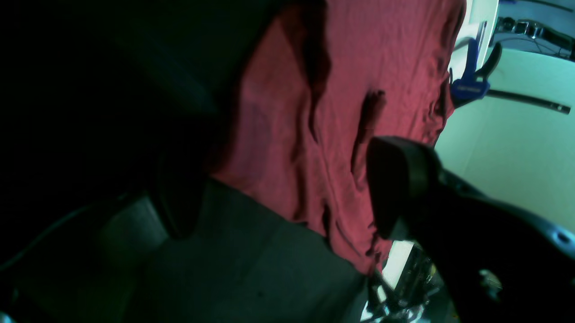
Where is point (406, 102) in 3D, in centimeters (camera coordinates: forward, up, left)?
(37.7, 9.5, -17.8)

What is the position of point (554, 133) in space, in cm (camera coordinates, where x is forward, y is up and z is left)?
(66.4, 8.7, -72.8)

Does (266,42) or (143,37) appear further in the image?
(266,42)

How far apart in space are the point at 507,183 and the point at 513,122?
198 millimetres

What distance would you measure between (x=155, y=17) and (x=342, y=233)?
282 mm

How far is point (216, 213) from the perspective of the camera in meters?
0.14

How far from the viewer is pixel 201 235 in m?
0.14

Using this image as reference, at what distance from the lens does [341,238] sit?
1.012ft

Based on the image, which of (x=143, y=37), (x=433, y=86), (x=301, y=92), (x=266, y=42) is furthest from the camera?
(x=433, y=86)

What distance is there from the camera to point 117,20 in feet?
0.27

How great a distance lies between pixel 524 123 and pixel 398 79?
67.9 cm

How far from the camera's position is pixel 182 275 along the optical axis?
0.14 m

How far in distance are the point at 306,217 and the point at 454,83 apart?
19.69 inches

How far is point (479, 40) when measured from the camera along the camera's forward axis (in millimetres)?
504

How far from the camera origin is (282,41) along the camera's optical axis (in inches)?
5.23

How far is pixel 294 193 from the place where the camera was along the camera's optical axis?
191 mm

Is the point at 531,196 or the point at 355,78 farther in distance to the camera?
the point at 531,196

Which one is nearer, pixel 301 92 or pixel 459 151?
pixel 301 92

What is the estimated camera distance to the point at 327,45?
15.7cm

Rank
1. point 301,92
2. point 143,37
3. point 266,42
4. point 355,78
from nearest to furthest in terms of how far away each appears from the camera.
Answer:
point 143,37 < point 266,42 < point 301,92 < point 355,78

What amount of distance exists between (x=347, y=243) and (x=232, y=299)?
19.2 centimetres

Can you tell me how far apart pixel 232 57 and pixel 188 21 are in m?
0.02

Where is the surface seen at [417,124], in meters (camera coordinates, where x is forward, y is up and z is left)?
(0.486, 0.079, -0.250)
